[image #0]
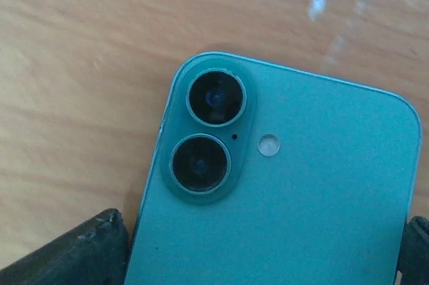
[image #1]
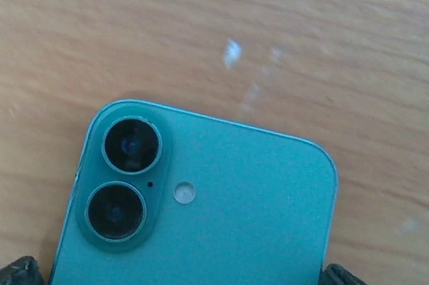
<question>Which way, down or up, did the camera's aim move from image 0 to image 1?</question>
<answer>Up.</answer>
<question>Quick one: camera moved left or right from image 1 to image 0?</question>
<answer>Left.</answer>
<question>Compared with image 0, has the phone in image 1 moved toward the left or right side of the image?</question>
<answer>Left.</answer>
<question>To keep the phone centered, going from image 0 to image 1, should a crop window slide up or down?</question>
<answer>Down.</answer>
